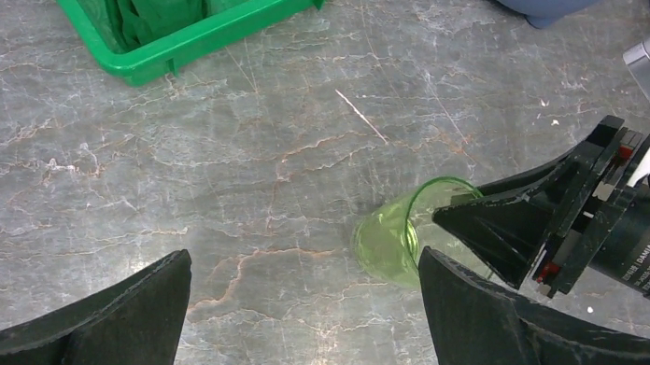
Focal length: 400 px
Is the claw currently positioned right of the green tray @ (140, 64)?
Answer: Yes.
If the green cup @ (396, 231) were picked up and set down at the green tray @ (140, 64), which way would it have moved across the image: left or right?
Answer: Left.
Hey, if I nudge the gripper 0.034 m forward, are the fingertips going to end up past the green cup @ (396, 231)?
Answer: No.
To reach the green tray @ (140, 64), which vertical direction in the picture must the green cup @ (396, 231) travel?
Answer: Up.
